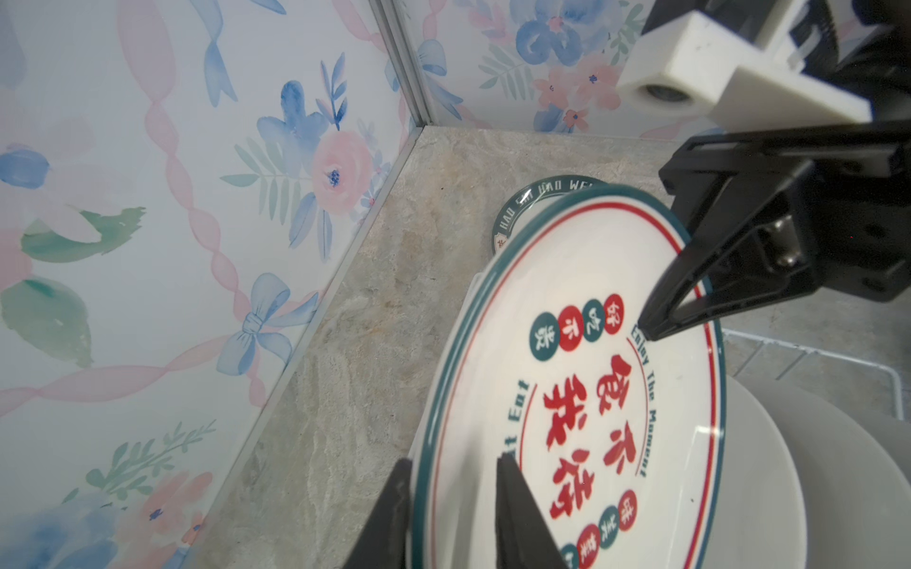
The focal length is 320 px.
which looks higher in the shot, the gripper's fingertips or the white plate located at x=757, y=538 the gripper's fingertips
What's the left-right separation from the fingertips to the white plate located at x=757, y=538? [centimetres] right by 18.5 centimetres
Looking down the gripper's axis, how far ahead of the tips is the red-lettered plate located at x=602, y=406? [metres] around 0.047 metres
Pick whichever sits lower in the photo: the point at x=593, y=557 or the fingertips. the point at x=593, y=557
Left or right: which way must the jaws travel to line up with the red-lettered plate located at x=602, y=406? right
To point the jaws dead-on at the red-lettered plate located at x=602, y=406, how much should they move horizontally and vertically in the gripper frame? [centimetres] right by 7.2 centimetres, down by 2.2 centimetres
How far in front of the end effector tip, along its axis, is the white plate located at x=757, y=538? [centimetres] around 4.4 centimetres
